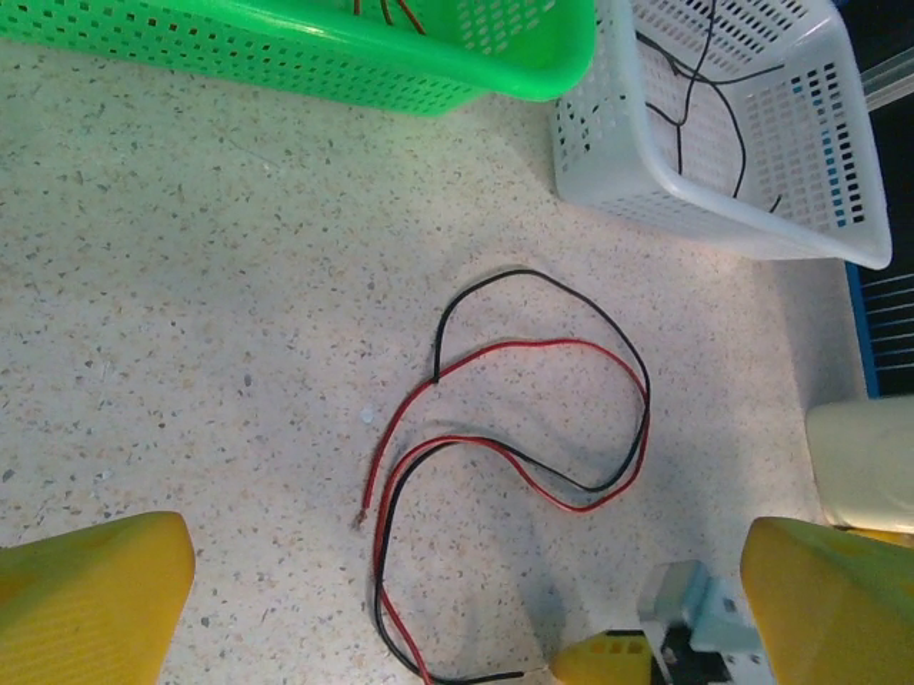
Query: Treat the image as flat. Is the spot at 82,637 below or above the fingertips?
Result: below
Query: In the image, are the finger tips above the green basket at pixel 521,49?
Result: no
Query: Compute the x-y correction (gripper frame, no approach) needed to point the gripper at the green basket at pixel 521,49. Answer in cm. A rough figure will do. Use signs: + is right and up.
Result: [3, 8]
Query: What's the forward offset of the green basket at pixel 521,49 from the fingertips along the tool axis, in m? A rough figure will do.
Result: 0.30
